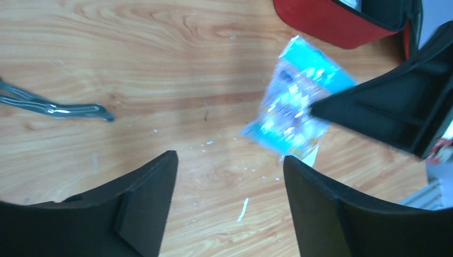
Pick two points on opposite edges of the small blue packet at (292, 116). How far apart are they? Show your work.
Real span ≈ 8.8 cm
Opposite edges: (274, 150), (325, 55)
Span in pixels = √((325 - 274)² + (150 - 55)²) = 108 px
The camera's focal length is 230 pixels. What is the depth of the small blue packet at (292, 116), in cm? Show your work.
Depth = focal length · real span / span in pixels = 230 · 8.8 / 108 = 18.7 cm
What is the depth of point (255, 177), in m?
0.334
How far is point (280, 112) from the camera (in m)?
0.194
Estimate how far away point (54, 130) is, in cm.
22.3
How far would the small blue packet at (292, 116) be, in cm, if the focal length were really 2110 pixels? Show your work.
Depth = focal length · real span / span in pixels = 2110 · 8.8 / 108 = 171.9 cm
